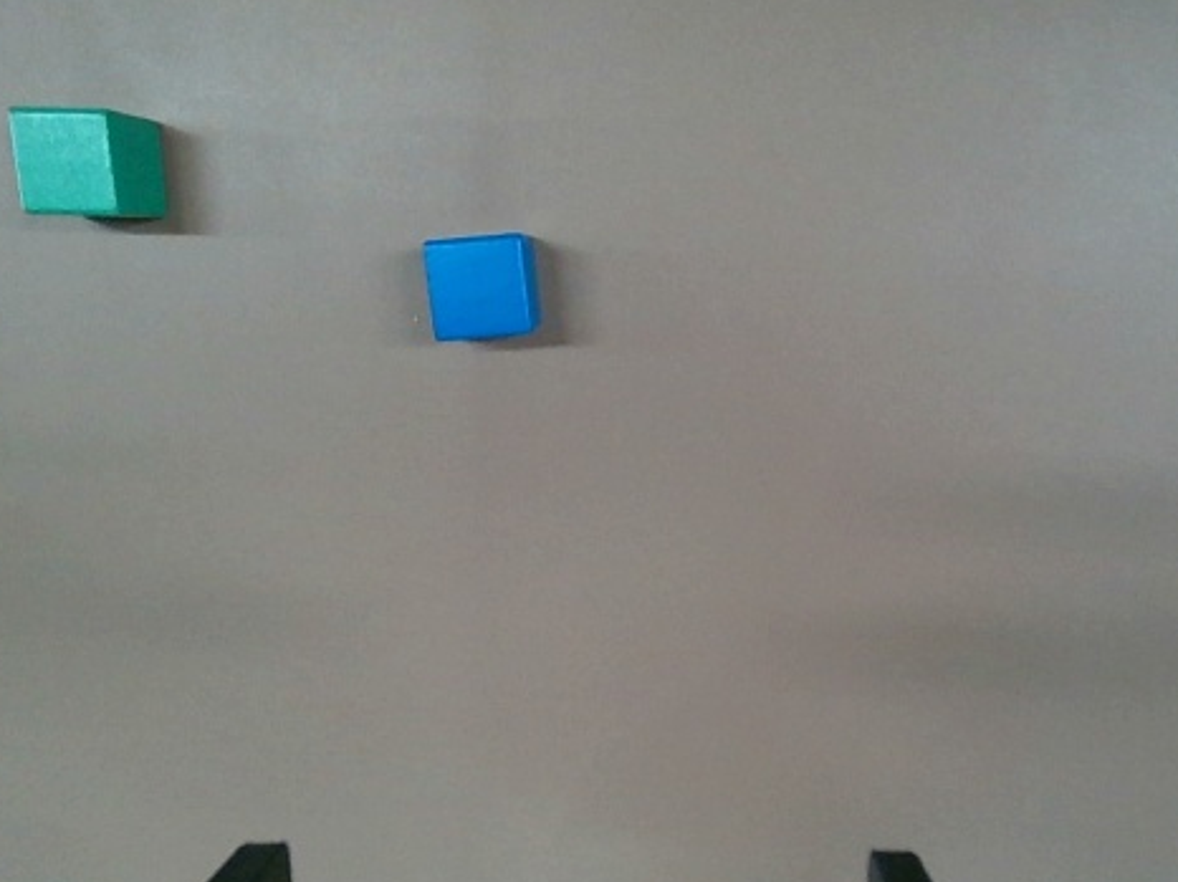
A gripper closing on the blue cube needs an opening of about 56mm.
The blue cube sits 481mm from the camera.
